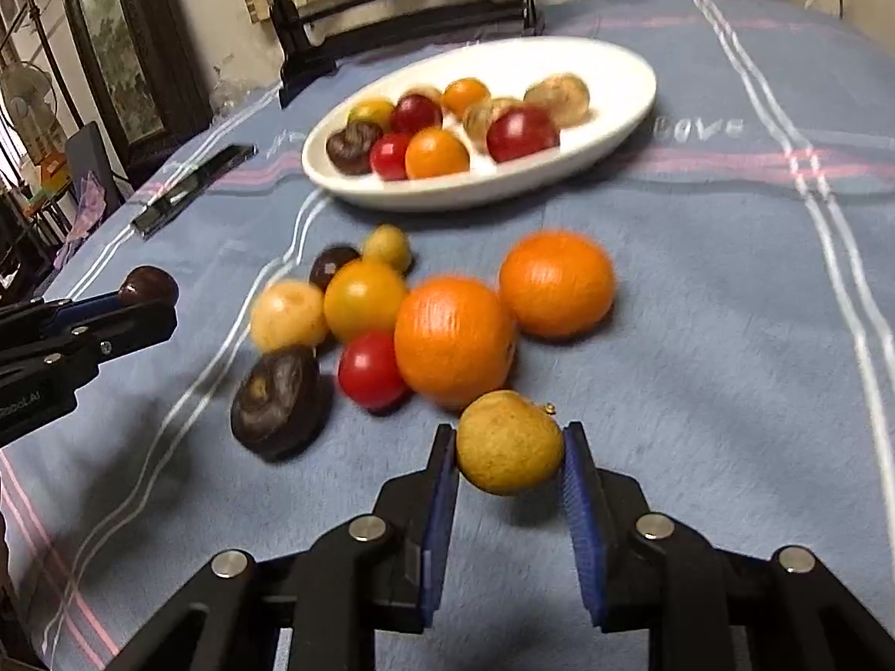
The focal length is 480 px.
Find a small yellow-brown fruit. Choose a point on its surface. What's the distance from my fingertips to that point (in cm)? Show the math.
Where the fingertips would meet: pixel (517, 449), depth: about 12.9 cm
Small yellow-brown fruit: pixel (510, 441), depth: about 10.6 cm
Forward = object depth - fingertip depth = 10.6 - 12.9 = -2.3 cm
Right of the fingertips: about -0.2 cm
Down from the fingertips: about -0.8 cm
Distance = sqrt(forward^2 + right^2 + down^2) = sqrt((-2.3)^2 + (-0.2)^2 + (-0.8)^2) = 2.4 cm
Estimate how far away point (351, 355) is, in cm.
17.2
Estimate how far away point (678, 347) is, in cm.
17.2
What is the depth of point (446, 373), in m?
0.152
